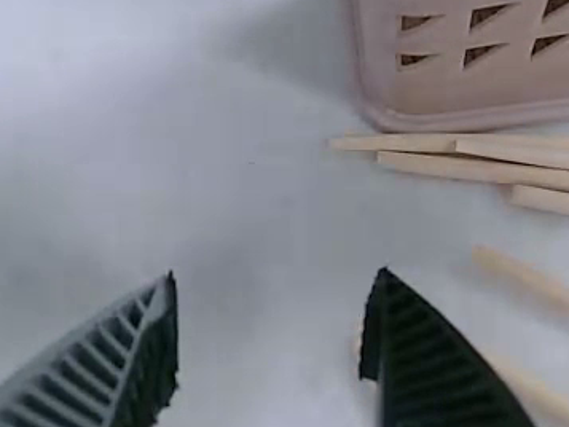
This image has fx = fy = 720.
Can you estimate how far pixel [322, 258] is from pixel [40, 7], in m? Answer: 0.136
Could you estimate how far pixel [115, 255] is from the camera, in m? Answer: 0.203
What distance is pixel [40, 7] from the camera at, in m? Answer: 0.243
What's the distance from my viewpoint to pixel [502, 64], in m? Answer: 0.175
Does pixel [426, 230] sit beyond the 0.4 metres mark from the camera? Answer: no
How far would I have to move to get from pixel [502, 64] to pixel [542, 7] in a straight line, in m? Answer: 0.022
